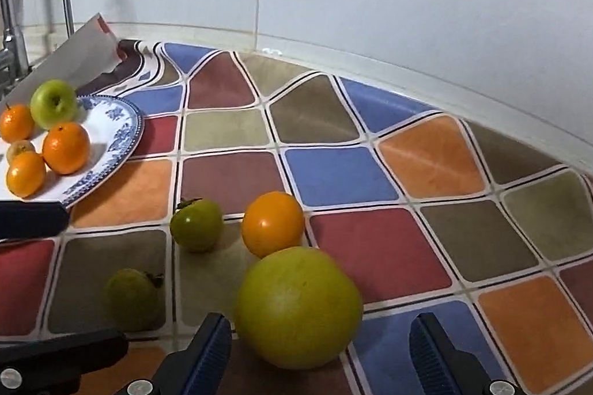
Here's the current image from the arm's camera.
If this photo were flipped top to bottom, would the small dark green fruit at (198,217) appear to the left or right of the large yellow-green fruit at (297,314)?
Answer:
Left
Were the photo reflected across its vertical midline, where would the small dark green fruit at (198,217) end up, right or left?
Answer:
Right
